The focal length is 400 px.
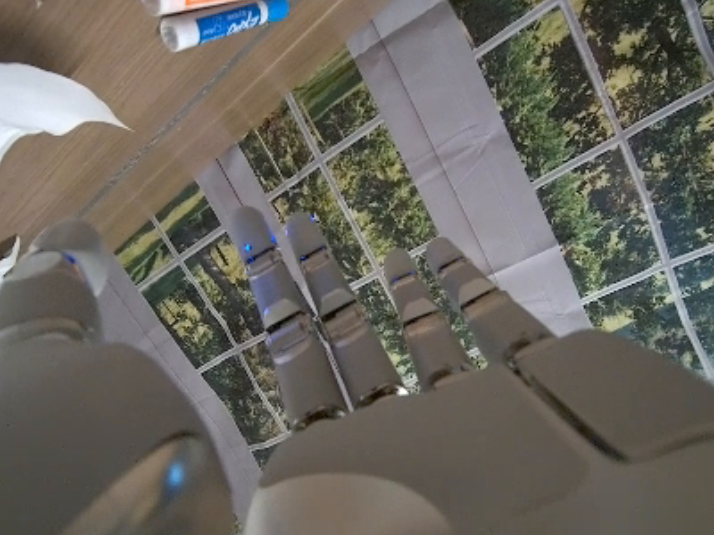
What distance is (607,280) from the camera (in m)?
0.656

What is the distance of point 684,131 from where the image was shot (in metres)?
0.597

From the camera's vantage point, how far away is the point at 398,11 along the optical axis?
61.5cm

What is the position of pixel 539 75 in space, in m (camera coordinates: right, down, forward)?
(0.261, -0.252, 0.607)

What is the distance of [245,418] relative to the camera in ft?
2.721

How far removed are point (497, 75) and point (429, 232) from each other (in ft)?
0.751

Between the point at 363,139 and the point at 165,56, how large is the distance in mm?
382

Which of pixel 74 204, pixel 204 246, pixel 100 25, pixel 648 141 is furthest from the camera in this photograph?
pixel 204 246

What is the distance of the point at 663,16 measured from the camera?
1.892 feet

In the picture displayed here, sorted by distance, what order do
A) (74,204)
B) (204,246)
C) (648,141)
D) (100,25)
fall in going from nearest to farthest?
(100,25) → (74,204) → (648,141) → (204,246)

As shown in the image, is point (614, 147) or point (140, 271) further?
point (140, 271)

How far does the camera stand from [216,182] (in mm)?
702

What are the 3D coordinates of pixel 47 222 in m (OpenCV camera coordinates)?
(-0.332, -0.044, 0.410)

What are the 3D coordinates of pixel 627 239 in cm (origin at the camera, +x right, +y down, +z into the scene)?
(41.2, -3.7, 63.8)

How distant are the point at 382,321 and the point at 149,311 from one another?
48.0cm

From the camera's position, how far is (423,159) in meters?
0.645

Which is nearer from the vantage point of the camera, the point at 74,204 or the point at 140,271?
the point at 74,204

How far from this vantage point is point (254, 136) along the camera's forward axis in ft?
2.220

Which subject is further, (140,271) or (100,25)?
(140,271)

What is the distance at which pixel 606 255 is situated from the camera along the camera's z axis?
647mm

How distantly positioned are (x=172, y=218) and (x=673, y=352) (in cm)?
88.8

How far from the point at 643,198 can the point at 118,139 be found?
694 mm

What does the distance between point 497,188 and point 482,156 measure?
51mm
